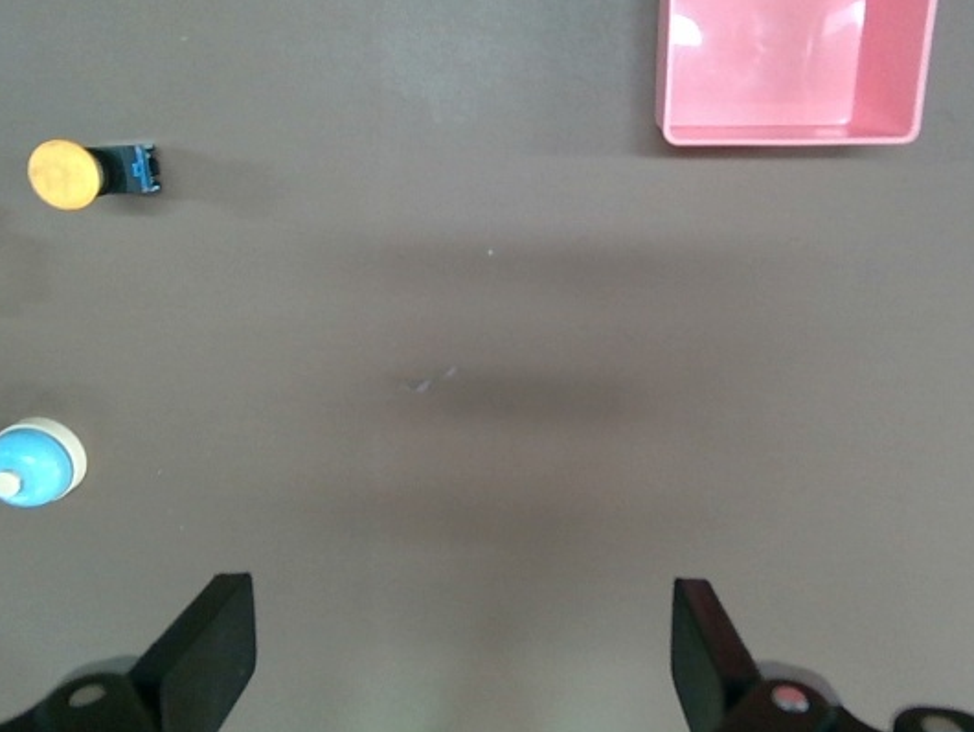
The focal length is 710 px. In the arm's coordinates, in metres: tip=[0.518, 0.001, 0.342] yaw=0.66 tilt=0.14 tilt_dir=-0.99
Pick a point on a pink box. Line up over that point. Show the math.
Pink box: at (796, 32)
Where the gripper would land: (502, 295)
Error right in the image ≈ 0.189 m
Error up in the image ≈ 0.170 m
Image right, in the arm's axes = (cos(yaw), sin(yaw)) = (cos(0.66), sin(0.66)) = (0.790, 0.613)
Image up, in the arm's axes = (-sin(yaw), cos(yaw)) = (-0.613, 0.790)
Move = error right × image right + error up × image up = 0.189 × (0.790, 0.613) + 0.170 × (-0.613, 0.790) = (0.045, 0.250) m
Goal = tip + move = (0.518, 0.001) + (0.045, 0.250) = (0.563, 0.251) m
Length of the move = √(0.045² + 0.250²) = 0.254 m
Lined up already (within 0.02 m)? 0.254 ≥ 0.02, so no
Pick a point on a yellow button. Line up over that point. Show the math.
Yellow button: at (65, 173)
Where the gripper would land: (502, 295)
Error right in the image ≈ -0.244 m
Error up in the image ≈ 0.090 m
Image right, in the arm's axes = (cos(yaw), sin(yaw)) = (cos(0.66), sin(0.66)) = (0.790, 0.613)
Image up, in the arm's axes = (-sin(yaw), cos(yaw)) = (-0.613, 0.790)
Move = error right × image right + error up × image up = -0.244 × (0.790, 0.613) + 0.090 × (-0.613, 0.790) = (-0.248, -0.078) m
Goal = tip + move = (0.518, 0.001) + (-0.248, -0.078) = (0.270, -0.077) m
Length of the move = √((-0.248)² + (-0.078)²) = 0.260 m
Lined up already (within 0.02 m)? 0.260 ≥ 0.02, so no
